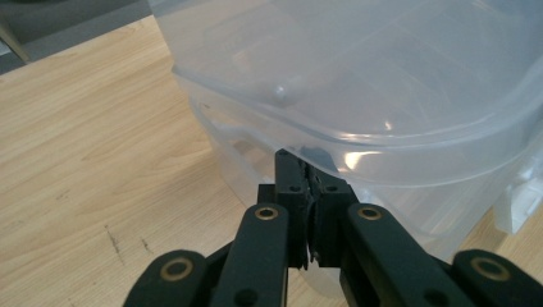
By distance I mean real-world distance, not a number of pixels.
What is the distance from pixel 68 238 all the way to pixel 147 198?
7.1 centimetres

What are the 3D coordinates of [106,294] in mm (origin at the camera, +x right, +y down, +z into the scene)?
(-129, 111, 216)

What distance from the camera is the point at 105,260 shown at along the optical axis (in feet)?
0.751

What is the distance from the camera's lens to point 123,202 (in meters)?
0.256

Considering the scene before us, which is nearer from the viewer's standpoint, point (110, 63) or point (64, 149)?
point (64, 149)

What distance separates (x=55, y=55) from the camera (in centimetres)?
35.8

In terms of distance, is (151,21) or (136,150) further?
(151,21)

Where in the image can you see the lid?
(386,77)

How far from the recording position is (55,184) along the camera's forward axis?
26.3 cm

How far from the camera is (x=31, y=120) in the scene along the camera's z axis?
0.995 feet

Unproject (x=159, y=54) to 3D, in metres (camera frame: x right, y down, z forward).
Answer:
(-0.148, -0.131, 0.364)

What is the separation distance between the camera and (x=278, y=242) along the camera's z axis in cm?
6.2

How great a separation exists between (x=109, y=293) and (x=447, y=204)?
297 mm

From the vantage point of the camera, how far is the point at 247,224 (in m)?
0.069

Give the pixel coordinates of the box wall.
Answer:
[233,156]

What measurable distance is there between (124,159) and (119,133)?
35mm

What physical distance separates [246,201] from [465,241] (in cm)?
19.9

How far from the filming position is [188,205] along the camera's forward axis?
255 mm

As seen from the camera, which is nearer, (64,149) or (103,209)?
(103,209)
